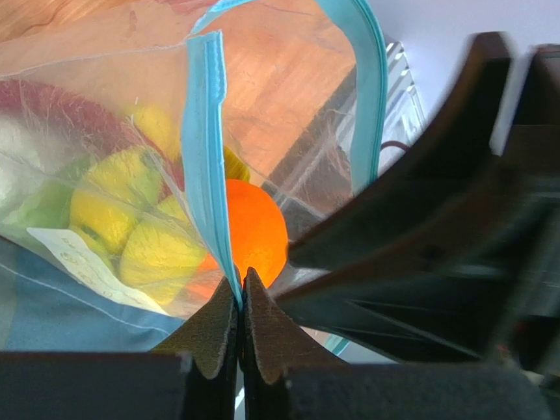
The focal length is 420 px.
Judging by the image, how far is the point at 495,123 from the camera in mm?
145

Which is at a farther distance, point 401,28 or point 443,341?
point 401,28

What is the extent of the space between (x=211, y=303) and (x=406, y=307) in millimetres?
76

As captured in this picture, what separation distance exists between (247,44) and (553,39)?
39.7 cm

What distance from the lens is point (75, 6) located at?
12.28 inches

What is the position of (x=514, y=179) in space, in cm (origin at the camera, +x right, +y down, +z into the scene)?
(5.4, -0.7, 10.3)

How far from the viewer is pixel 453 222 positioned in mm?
123

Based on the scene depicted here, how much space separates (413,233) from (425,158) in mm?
32

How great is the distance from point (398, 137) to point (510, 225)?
60.8 centimetres

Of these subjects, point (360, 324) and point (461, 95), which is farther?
point (360, 324)

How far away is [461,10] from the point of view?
1.925 ft

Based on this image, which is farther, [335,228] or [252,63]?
[252,63]

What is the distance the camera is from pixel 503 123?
145 millimetres

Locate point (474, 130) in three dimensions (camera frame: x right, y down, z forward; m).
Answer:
(0.064, -0.026, 0.147)

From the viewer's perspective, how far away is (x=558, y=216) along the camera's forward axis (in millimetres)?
98

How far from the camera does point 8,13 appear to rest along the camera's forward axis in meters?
0.28

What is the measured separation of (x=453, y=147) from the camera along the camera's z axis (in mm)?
152
